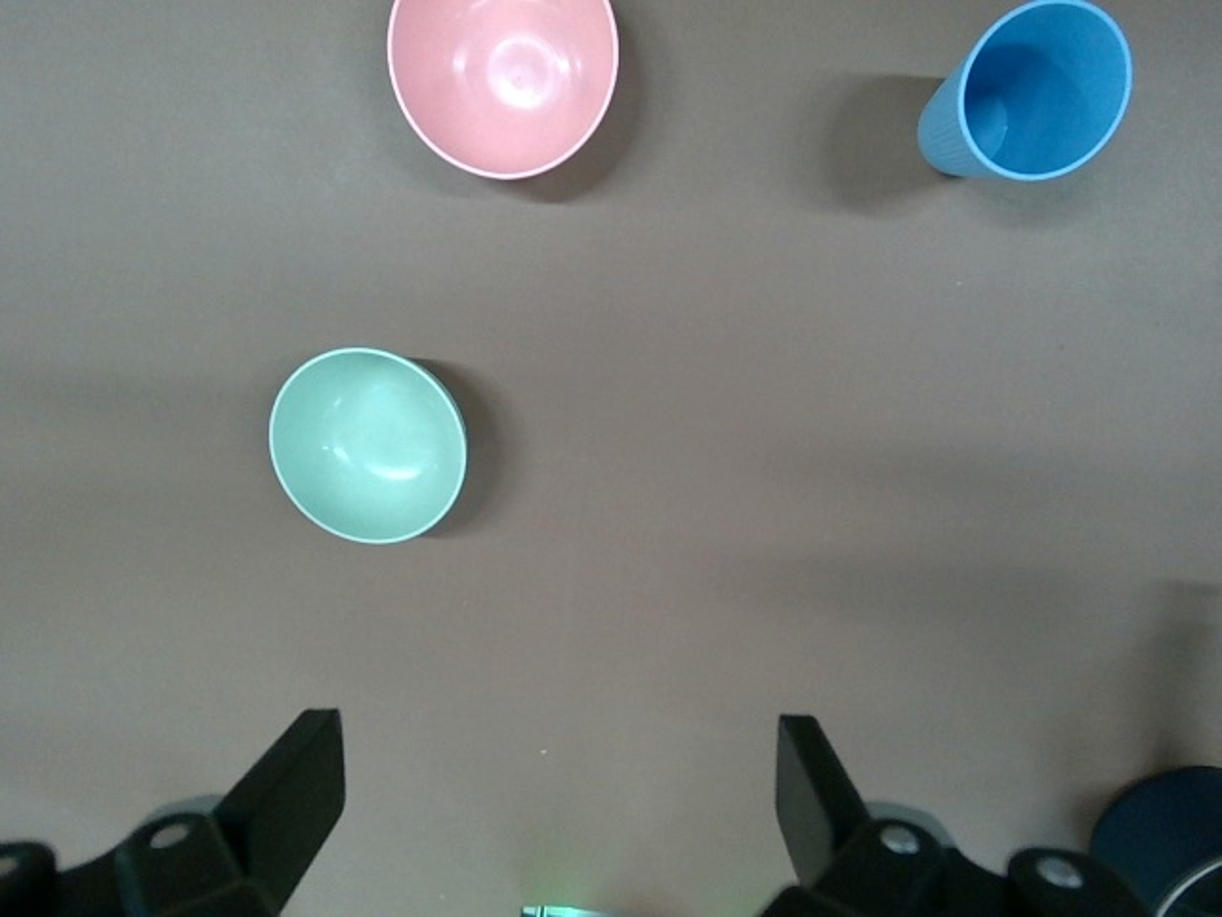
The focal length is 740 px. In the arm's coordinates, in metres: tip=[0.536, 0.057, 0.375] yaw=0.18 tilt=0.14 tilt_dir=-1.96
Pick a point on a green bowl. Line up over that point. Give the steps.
Green bowl: at (367, 434)
Spot straight below the gripper: (636, 420)
Offset right in the picture: about -0.198 m
Offset up in the picture: about -0.010 m
Picture right, in the arm's axes = (cos(yaw), sin(yaw)) = (cos(0.18), sin(0.18)) = (0.984, 0.179)
Picture up, in the arm's axes = (-sin(yaw), cos(yaw)) = (-0.179, 0.984)
Move = offset right * picture right + offset up * picture up = -0.198 * (0.984, 0.179) + (-0.010) * (-0.179, 0.984) = (-0.193, -0.045) m
Goal = tip + move = (0.536, 0.057) + (-0.193, -0.045) = (0.343, 0.012) m
Length of the move = sqrt((-0.193)^2 + (-0.045)^2) = 0.198 m
Already lined up (within 0.02 m)? 0.198 >= 0.02, so no
